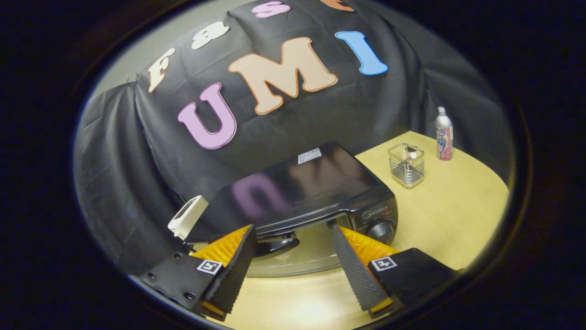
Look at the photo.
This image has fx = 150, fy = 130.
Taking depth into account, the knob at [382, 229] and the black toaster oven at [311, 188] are 11.0 cm apart.
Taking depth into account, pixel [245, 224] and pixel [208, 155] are 61.8 cm apart.
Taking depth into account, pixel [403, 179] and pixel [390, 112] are 41.5 cm apart.
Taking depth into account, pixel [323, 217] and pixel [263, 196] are 12.0 cm apart.
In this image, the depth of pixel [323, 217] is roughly 14.2 cm.
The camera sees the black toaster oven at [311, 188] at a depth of 19.8 cm.
